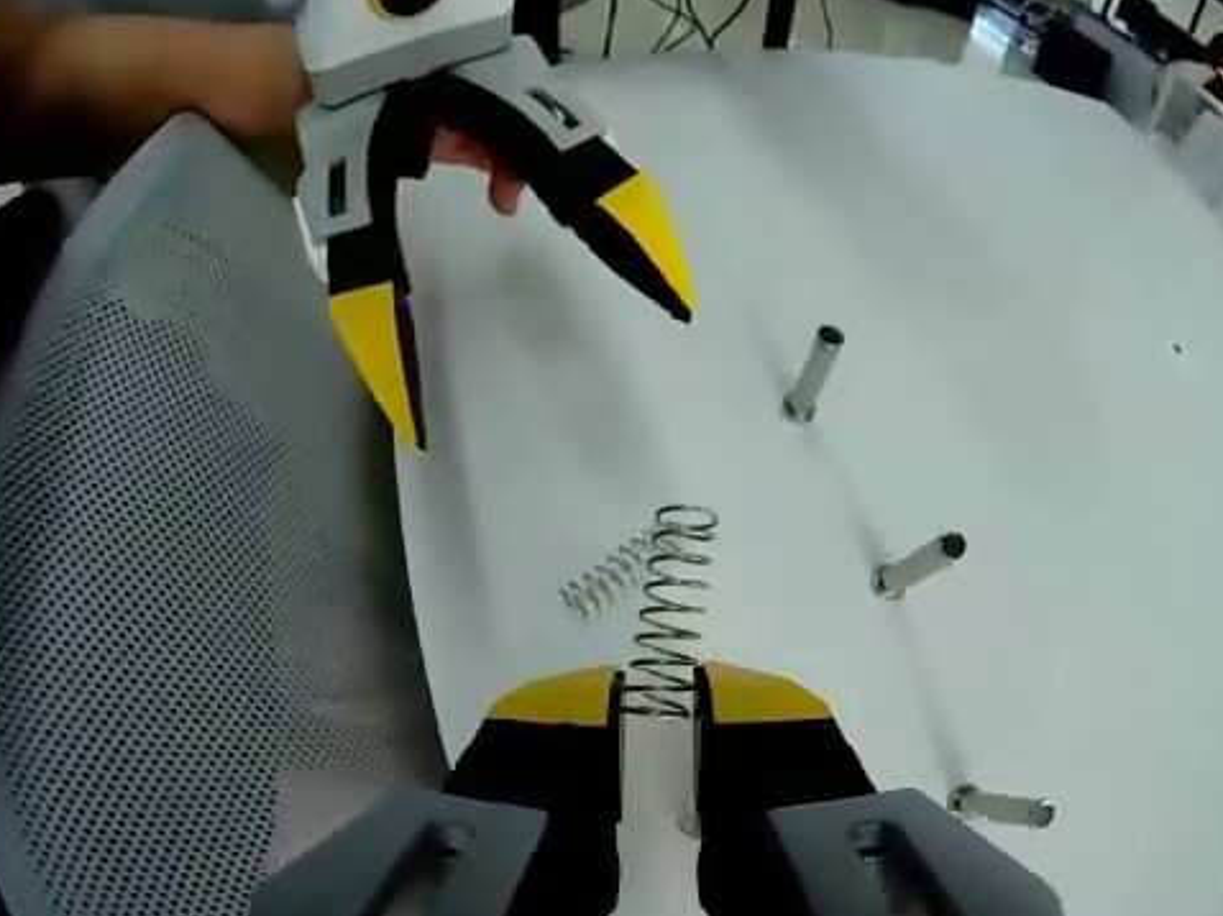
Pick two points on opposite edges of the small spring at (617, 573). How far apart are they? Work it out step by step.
True size ≈ 4.1 cm
Edges: (568, 608), (651, 551)
Apparent size = √((651 - 568)² + (608 - 551)²) = 101 px
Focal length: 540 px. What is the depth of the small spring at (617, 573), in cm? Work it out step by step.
Distance from the camera = focal length · true size / apparent size = 540 · 4.1 / 101 = 21.9 cm
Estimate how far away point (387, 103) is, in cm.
14.4
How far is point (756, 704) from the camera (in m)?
0.089
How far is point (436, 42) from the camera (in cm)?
13.6
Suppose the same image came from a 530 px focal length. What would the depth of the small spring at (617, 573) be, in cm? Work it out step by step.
Distance from the camera = focal length · true size / apparent size = 530 · 4.1 / 101 = 21.5 cm
